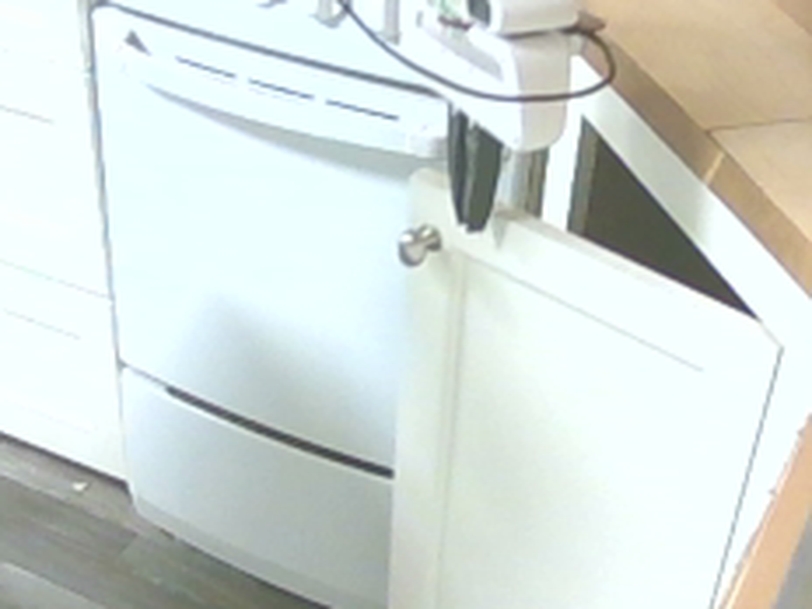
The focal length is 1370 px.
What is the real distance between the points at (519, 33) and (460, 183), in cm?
16.1
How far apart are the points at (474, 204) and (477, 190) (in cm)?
1.3
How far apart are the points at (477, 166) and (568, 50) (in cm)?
13.4
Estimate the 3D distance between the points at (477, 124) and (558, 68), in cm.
9.8
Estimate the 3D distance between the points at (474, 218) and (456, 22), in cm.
16.0
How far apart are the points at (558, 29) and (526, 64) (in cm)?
3.8
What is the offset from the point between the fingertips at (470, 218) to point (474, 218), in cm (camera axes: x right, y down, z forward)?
0.2, 0.1, -1.0
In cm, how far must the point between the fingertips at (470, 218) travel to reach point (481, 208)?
1.7
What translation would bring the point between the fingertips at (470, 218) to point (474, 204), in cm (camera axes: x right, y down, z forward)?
0.2, -0.9, -1.9
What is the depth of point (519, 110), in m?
0.932
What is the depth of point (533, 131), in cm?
94.2
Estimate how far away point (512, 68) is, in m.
0.921
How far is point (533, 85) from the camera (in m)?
0.928
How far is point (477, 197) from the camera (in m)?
1.056
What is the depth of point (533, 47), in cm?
92.3
